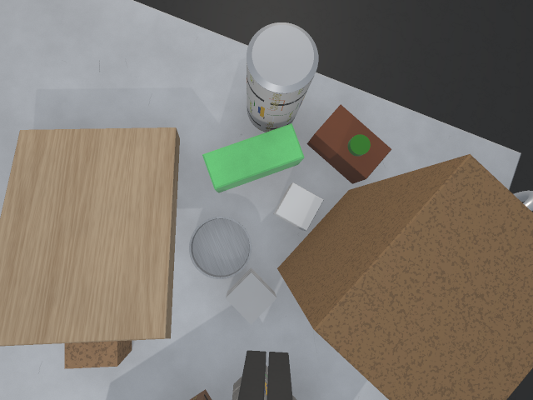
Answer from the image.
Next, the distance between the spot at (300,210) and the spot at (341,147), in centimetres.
Roughly 7.2 centimeters.
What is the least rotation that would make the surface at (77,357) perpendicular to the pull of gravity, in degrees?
Roughly 0°.
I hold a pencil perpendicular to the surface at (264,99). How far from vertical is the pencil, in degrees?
Roughly 90°.
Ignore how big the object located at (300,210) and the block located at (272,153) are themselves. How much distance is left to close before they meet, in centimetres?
Roughly 1.8 centimeters.
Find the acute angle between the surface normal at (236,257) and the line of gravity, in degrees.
Roughly 0°.
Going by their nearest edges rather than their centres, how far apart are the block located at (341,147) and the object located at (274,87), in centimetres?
Roughly 2.6 centimeters.
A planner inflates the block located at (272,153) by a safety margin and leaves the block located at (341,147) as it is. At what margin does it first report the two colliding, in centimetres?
Roughly 1.7 centimeters.
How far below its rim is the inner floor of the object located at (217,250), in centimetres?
Roughly 1.0 centimeters.
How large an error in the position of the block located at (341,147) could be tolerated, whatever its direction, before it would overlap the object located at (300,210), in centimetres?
Roughly 3.9 centimeters.
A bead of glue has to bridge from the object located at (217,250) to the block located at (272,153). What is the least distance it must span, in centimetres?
Roughly 2.5 centimeters.
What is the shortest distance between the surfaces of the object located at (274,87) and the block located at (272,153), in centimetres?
Roughly 0.5 centimeters.
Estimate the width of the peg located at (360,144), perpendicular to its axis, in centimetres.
Roughly 1.9 centimeters.
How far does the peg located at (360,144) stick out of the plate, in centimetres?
Roughly 0.8 centimeters.
